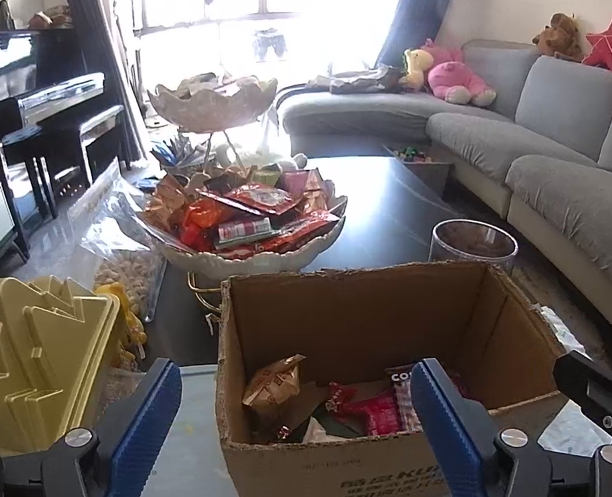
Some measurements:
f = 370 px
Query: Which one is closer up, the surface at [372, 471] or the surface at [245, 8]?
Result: the surface at [372, 471]
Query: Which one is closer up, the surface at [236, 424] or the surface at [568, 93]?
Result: the surface at [236, 424]
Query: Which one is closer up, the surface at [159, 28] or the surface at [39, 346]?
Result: the surface at [39, 346]
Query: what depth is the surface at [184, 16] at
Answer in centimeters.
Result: 327 cm
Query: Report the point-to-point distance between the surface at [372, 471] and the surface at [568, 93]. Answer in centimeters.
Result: 198 cm
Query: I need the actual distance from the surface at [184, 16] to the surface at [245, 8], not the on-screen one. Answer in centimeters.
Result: 66 cm
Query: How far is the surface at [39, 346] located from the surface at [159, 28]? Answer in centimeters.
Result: 415 cm
